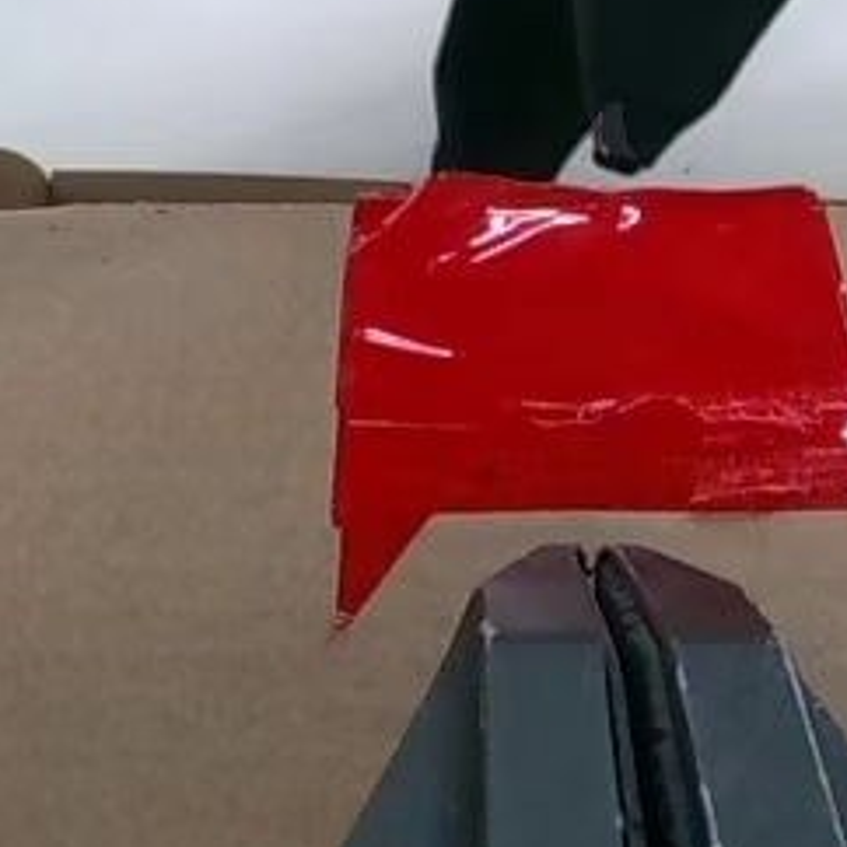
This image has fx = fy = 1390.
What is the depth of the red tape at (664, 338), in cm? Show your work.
Physical span ≈ 4.8 cm
Endpoints: (338, 412), (844, 298)
Apparent span = sqrt((844 - 338)^2 + (412 - 298)^2) = 519 px
Depth = focal length * physical span / apparent span = 1390 * 4.8 / 519 = 12.9 cm
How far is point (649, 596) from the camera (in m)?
0.09
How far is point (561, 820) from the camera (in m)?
0.06
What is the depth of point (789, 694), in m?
0.07
